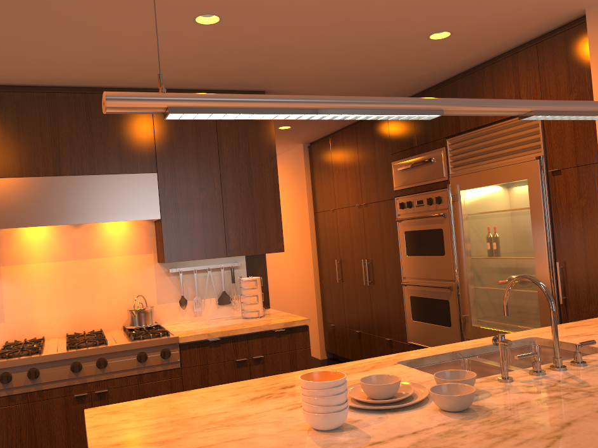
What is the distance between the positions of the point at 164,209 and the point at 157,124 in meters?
0.59

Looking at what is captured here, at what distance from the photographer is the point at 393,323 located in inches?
206

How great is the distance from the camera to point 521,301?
3742 mm

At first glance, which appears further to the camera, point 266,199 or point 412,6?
point 266,199

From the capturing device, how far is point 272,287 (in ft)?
26.5

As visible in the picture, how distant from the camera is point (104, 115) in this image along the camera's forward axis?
373 cm

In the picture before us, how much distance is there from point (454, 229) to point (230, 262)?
5.62ft

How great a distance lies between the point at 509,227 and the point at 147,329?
2.57 m

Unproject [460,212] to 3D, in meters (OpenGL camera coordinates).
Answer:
(1.21, 0.08, -4.21)

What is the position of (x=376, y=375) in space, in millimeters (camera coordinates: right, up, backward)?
(267, -519, -1926)

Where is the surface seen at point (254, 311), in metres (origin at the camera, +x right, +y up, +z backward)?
(-0.32, -0.63, -4.02)

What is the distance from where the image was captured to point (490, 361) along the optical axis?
94.7 inches

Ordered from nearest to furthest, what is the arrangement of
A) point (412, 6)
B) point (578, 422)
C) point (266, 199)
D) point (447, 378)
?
point (578, 422)
point (447, 378)
point (412, 6)
point (266, 199)

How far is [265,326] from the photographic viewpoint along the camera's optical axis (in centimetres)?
369

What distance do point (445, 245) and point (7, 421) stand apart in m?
3.21

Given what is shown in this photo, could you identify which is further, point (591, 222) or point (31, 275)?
point (31, 275)

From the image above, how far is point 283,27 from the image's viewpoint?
299cm

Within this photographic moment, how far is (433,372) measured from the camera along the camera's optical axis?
7.97ft

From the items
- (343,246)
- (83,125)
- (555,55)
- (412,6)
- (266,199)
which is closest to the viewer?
(412,6)

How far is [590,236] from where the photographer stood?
323cm

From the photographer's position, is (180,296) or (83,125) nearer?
(83,125)

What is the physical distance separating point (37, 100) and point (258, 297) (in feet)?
6.47

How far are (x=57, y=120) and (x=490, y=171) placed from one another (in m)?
2.91
